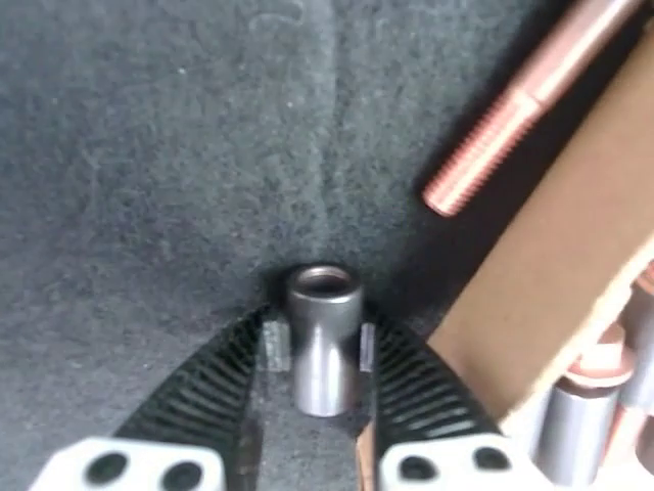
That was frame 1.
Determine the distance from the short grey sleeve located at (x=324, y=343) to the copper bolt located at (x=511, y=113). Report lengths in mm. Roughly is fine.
About 76 mm, straight-line.

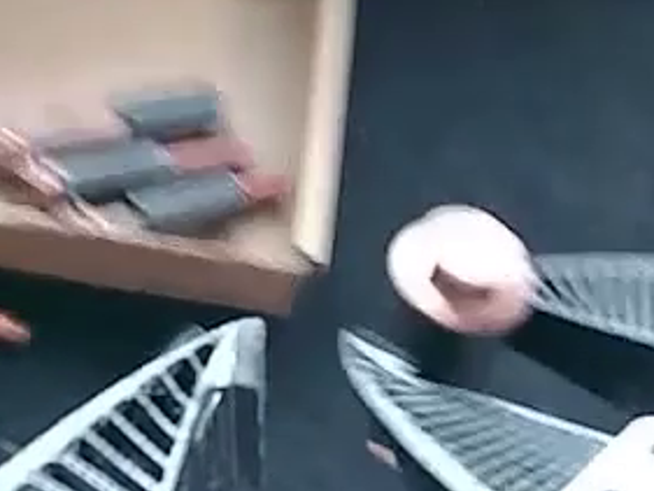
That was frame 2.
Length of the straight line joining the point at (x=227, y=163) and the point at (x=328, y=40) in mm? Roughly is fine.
Just about 59 mm.

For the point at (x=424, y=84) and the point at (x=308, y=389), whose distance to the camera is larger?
The point at (x=424, y=84), by depth.

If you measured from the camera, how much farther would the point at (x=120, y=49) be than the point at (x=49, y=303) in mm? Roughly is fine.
About 50 mm further away.

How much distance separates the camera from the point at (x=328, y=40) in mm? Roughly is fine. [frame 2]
Around 373 mm.

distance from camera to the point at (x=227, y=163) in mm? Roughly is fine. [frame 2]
The depth is 360 mm.

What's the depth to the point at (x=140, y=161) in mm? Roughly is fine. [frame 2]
Roughly 345 mm from the viewpoint.

